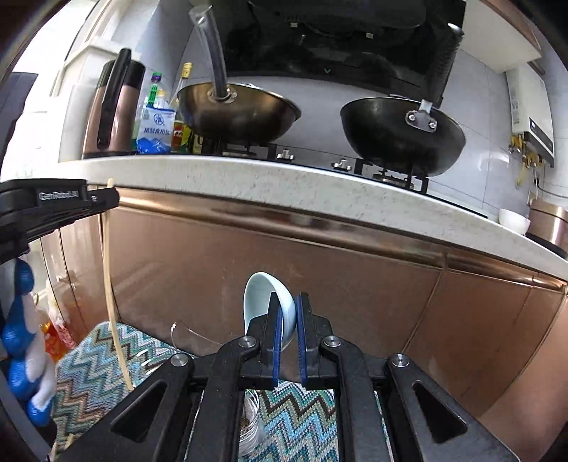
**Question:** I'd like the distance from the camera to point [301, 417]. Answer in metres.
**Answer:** The camera is 0.253 meters from point [301, 417].

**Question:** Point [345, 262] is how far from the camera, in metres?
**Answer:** Depth: 0.255 meters.

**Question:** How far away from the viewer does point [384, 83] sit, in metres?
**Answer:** I'd estimate 0.583 meters.

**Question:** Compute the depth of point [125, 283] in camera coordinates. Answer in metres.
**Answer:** It's roughly 0.327 meters from the lens.

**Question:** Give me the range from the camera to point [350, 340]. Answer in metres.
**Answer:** Maybe 0.291 meters.

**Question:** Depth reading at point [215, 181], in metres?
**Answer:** It's roughly 0.239 meters from the lens.

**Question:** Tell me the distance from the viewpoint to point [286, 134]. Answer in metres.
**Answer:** Maybe 0.748 meters.

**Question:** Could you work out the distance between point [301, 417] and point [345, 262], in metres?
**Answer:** ~0.246 meters

